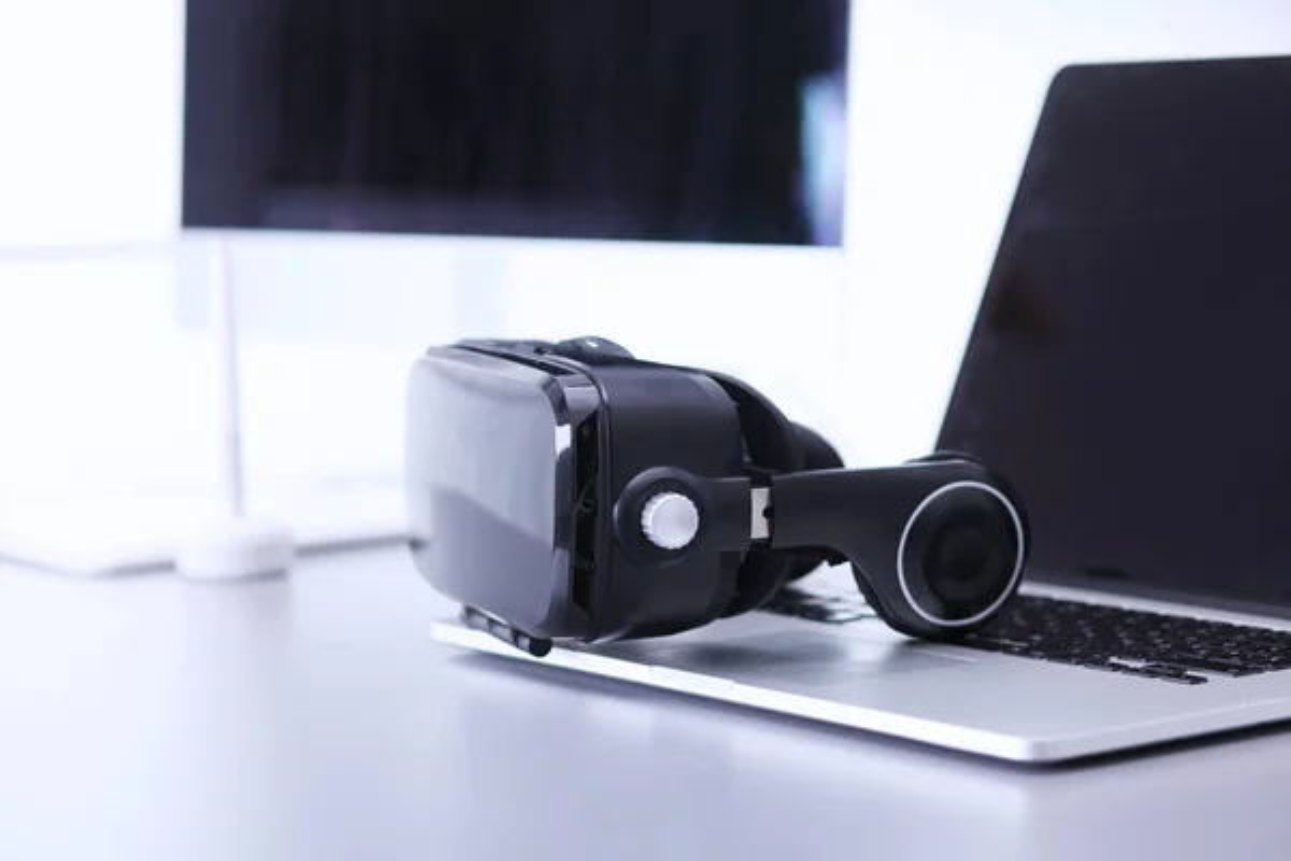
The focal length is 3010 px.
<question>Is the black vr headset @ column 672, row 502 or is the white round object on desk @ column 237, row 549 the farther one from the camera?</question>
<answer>the white round object on desk</answer>
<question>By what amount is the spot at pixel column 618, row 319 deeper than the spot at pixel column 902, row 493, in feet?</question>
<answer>2 feet</answer>
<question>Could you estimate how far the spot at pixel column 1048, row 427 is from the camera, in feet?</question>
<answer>5 feet</answer>
